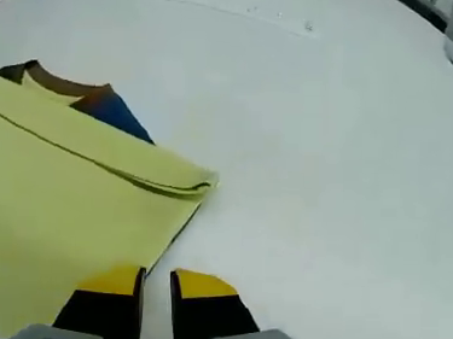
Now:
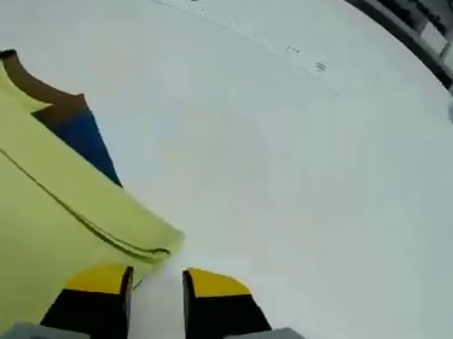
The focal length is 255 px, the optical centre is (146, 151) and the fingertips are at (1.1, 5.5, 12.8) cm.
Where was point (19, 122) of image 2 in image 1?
[59, 113]
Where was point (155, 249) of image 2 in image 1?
[196, 185]
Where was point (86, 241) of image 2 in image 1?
[134, 196]
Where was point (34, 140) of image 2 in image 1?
[76, 125]
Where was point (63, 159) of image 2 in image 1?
[104, 136]
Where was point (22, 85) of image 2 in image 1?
[51, 86]
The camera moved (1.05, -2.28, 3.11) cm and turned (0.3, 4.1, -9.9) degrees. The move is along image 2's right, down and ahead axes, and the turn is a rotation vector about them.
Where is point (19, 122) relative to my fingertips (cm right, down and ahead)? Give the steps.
Same point in image 1: (59, 113)
Lens distortion: too large to triangulate
Depth by eye ≈ 18.0 cm
Right of the camera ≈ -9.9 cm
Down from the camera ≈ -2.3 cm
Offset = (right, down, depth) − fingertips = (-9.9, -2.3, 18.0) − (1.1, 5.5, 12.8) = (-11.0, -7.8, 5.2) cm
Would the fingertips close on that exact spot? no
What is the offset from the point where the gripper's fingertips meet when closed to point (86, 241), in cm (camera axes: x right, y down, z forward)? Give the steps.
Same point in image 1: (134, 196)
Lens distortion: too large to triangulate
Depth by eye ≈ 13.9 cm
Right of the camera ≈ -3.5 cm
Down from the camera ≈ 5.3 cm
Offset = (right, down, depth) − fingertips = (-3.5, 5.3, 13.9) − (1.1, 5.5, 12.8) = (-4.6, -0.2, 1.1) cm
Would the fingertips close on that exact spot? maybe
